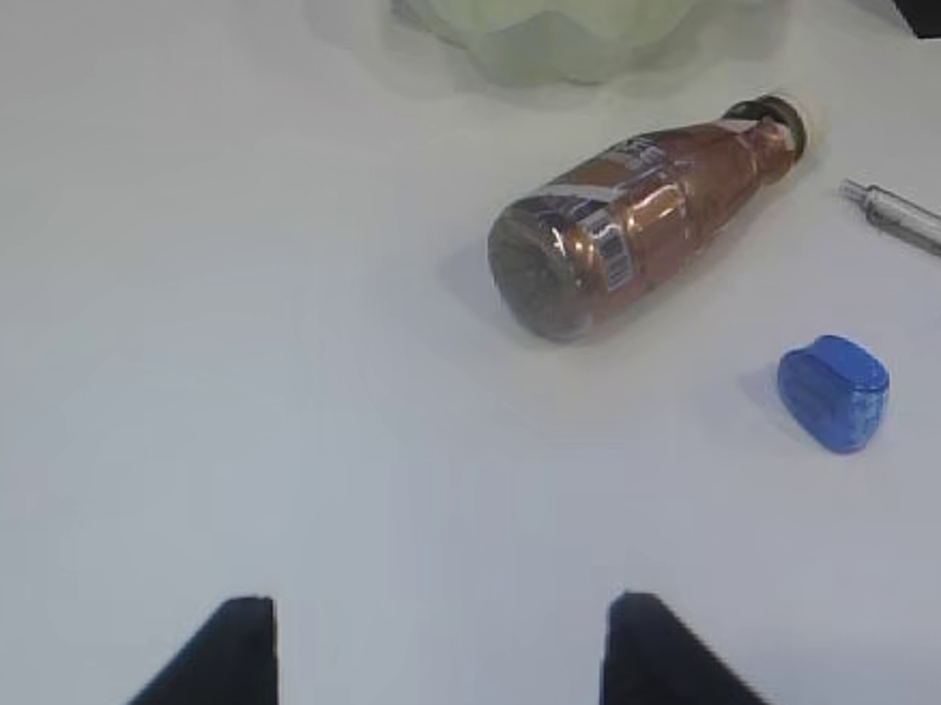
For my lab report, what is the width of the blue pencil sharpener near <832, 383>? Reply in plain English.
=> I'd say 3.9 cm.
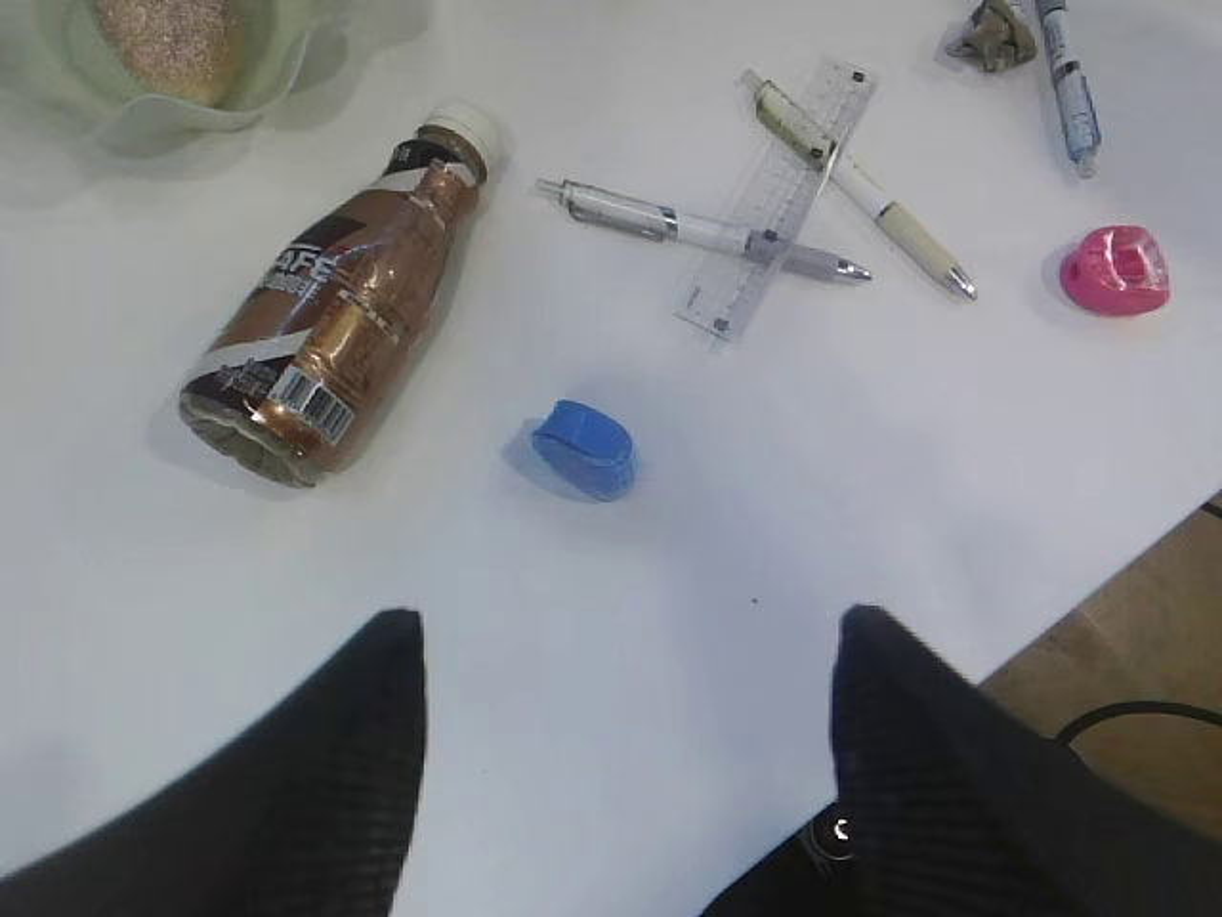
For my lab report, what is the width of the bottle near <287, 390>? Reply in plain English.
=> I'd say 5.5 cm.
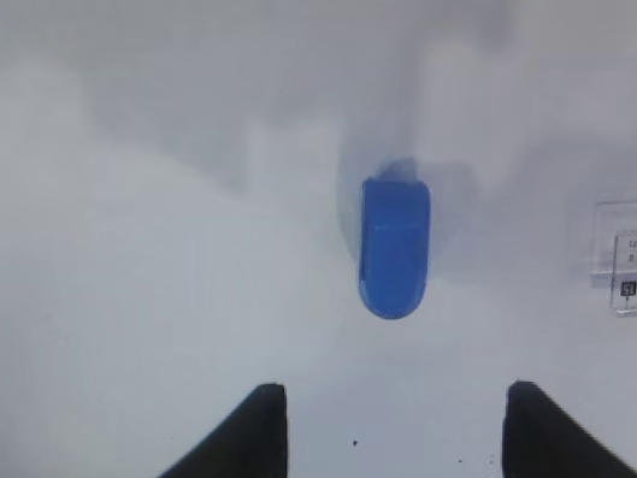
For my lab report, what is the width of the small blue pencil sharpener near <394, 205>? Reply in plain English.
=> I'd say 1.8 cm.
